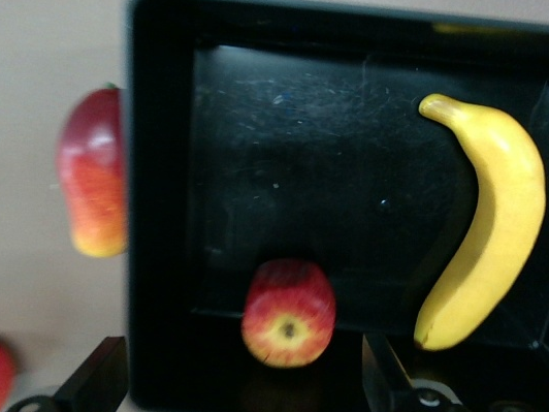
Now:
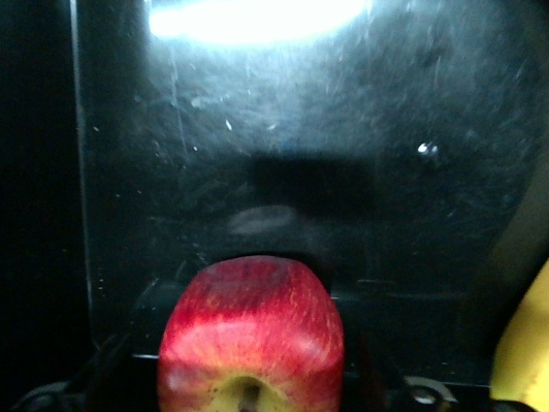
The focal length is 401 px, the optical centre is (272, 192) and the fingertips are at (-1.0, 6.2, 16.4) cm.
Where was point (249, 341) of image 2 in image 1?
[291, 301]
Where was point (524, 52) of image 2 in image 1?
[436, 155]
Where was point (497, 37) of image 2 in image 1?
[422, 147]
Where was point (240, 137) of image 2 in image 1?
[281, 192]
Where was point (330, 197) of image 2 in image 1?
[330, 226]
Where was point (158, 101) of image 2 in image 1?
[236, 171]
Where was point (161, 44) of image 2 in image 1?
[240, 141]
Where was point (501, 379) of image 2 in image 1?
[418, 329]
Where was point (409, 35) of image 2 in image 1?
[376, 144]
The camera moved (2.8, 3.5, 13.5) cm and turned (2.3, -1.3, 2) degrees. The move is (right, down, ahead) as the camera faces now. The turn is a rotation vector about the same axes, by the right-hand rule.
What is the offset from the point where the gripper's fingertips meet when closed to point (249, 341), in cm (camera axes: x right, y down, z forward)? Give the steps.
Same point in image 1: (291, 301)
Lens distortion: small
With the camera's turn undone = (291, 301) rotated by (-2.3, 1.3, -2) degrees = (305, 318)
Disparity in x = 305 − 249 = 56 px
Pixels from centre = 305 − 272 = 33 px
Depth = (focal length × move right − pixels from centre × move ahead) / disparity = (401 × 2.8 − 33 × 13.5) / 56 = (1122.8 − 445.5) / 56 = 677.3 / 56 = 12.1 cm
Right of the camera = (x − centre x) × depth / focal length = (249 − 272) × 12.1 / 401 = -0.7 cm
Down from the camera = (y − centre y) × depth / focal length = (341 − 192) × 12.1 / 401 = 4.5 cm
Offset = (right, down, depth) − fingertips = (-0.7, 4.5, 12.1) − (-1.0, 6.2, 16.4) = (0.3, -1.7, -4.3) cm
Between the fingers? no
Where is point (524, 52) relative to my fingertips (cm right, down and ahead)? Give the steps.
Same point in image 1: (436, 155)
Lens distortion: small
With the camera's turn undone = (436, 155) rotated by (-2.3, 1.3, -2) degrees = (445, 165)
Disparity in y = 165 − 52 = 113 px
Pixels from centre = 165 − 192 = -27 px
Depth = (focal length × move down − pixels from centre × move ahead) / disparity = (401 × 3.5 − (-27) × 13.5) / 113 = (1403.5 − (-364.5)) / 113 = 1768 / 113 = 15.6 cm
Right of the camera = (x − centre x) × depth / focal length = (524 − 272) × 15.6 / 401 = 9.8 cm
Down from the camera = (y − centre y) × depth / focal length = (52 − 192) × 15.6 / 401 = -5.4 cm
Offset = (right, down, depth) − fingertips = (9.8, -5.4, 15.6) − (-1.0, 6.2, 16.4) = (10.8, -11.6, -0.8) cm
Between the fingers? no
